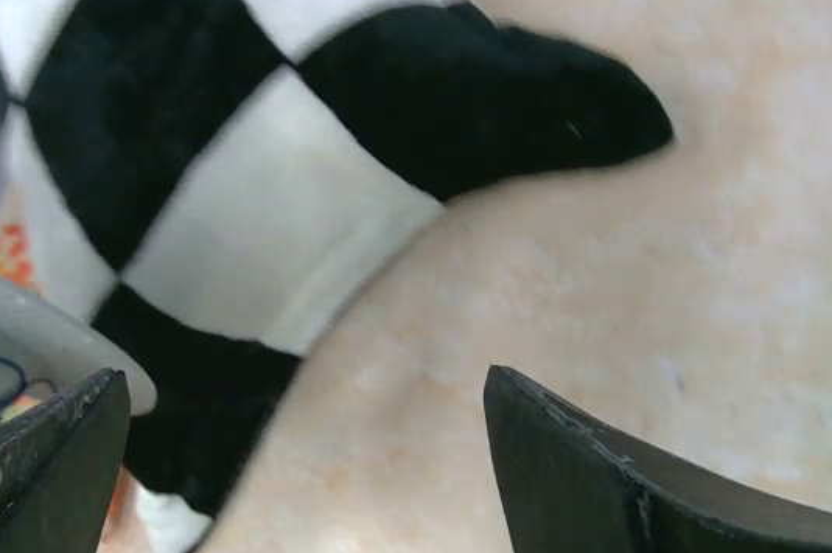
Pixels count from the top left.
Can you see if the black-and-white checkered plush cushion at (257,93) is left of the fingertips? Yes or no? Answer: yes
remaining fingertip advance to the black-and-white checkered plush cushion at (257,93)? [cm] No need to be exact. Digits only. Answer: 22
